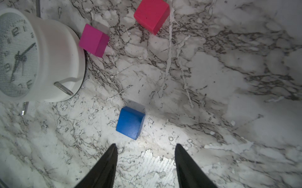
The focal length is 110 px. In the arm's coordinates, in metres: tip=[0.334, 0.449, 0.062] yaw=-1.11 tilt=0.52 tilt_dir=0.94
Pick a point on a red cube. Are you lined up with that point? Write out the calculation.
Red cube: at (151, 14)
Spot straight below the gripper: (154, 130)
Gap right in the image ≈ 0.000 m
Gap up in the image ≈ 0.130 m
Image right, in the arm's axes = (cos(yaw), sin(yaw)) = (cos(-1.11), sin(-1.11)) = (0.445, -0.896)
Image up, in the arm's axes = (-sin(yaw), cos(yaw)) = (0.896, 0.445)
Move = gap right · image right + gap up · image up = 0.000 · (0.445, -0.896) + 0.130 · (0.896, 0.445) = (0.116, 0.058) m
Target = tip + move = (0.334, 0.449) + (0.116, 0.058) = (0.450, 0.507) m
Distance to move = √(0.116² + 0.058²) = 0.130 m
Lined up (within 0.02 m)? 0.130 ≥ 0.02, so no
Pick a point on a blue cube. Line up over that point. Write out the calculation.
Blue cube: at (131, 121)
Spot straight below the gripper: (154, 130)
Gap right in the image ≈ -0.027 m
Gap up in the image ≈ 0.013 m
Image right, in the arm's axes = (cos(yaw), sin(yaw)) = (cos(-1.11), sin(-1.11)) = (0.445, -0.896)
Image up, in the arm's axes = (-sin(yaw), cos(yaw)) = (0.896, 0.445)
Move = gap right · image right + gap up · image up = -0.027 · (0.445, -0.896) + 0.013 · (0.896, 0.445) = (0.000, 0.030) m
Target = tip + move = (0.334, 0.449) + (0.000, 0.030) = (0.334, 0.479) m
Distance to move = √(0.000² + 0.030²) = 0.030 m
Lined up before the move (within 0.02 m)? 0.030 ≥ 0.02, so no
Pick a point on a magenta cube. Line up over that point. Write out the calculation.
Magenta cube: at (93, 40)
Spot straight below the gripper: (154, 130)
Gap right in the image ≈ -0.078 m
Gap up in the image ≈ 0.111 m
Image right, in the arm's axes = (cos(yaw), sin(yaw)) = (cos(-1.11), sin(-1.11)) = (0.445, -0.896)
Image up, in the arm's axes = (-sin(yaw), cos(yaw)) = (0.896, 0.445)
Move = gap right · image right + gap up · image up = -0.078 · (0.445, -0.896) + 0.111 · (0.896, 0.445) = (0.065, 0.119) m
Target = tip + move = (0.334, 0.449) + (0.065, 0.119) = (0.399, 0.568) m
Distance to move = √(0.065² + 0.119²) = 0.136 m
Lined up before the move (within 0.02 m)? 0.136 ≥ 0.02, so no
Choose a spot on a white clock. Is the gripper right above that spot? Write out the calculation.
White clock: at (48, 56)
Spot straight below the gripper: (154, 130)
Gap right in the image ≈ -0.111 m
Gap up in the image ≈ 0.085 m
Image right, in the arm's axes = (cos(yaw), sin(yaw)) = (cos(-1.11), sin(-1.11)) = (0.445, -0.896)
Image up, in the arm's axes = (-sin(yaw), cos(yaw)) = (0.896, 0.445)
Move = gap right · image right + gap up · image up = -0.111 · (0.445, -0.896) + 0.085 · (0.896, 0.445) = (0.027, 0.137) m
Target = tip + move = (0.334, 0.449) + (0.027, 0.137) = (0.361, 0.586) m
Distance to move = √(0.027² + 0.137²) = 0.140 m
Lined up (within 0.02 m)? 0.140 ≥ 0.02, so no
